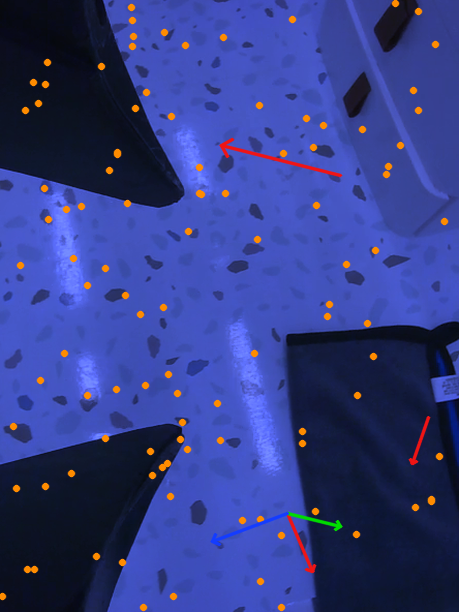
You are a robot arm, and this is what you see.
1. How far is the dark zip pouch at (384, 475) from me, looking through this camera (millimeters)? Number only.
341
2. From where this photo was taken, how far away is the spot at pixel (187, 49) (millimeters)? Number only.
458
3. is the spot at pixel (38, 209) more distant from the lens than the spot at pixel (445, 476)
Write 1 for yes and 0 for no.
1
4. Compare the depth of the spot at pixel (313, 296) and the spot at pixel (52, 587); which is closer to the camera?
spot at pixel (52, 587)
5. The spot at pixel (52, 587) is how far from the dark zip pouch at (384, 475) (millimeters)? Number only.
339
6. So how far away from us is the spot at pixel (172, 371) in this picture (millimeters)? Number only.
367
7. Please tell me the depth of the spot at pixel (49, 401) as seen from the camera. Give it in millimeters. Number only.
358
